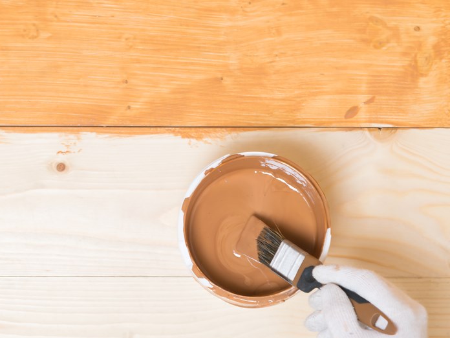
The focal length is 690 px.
Prompt: What's the distance to the brush bristle at [267, 245] from the camera position? (in mm)
Response: 798

Prompt: how far away is the paint brush at [303, 272] from the white work glove at [346, 318]
(in mm)
Response: 67

Prompt: Please, the length of the brush handle at [355, 300]? (in mm)
Response: 120

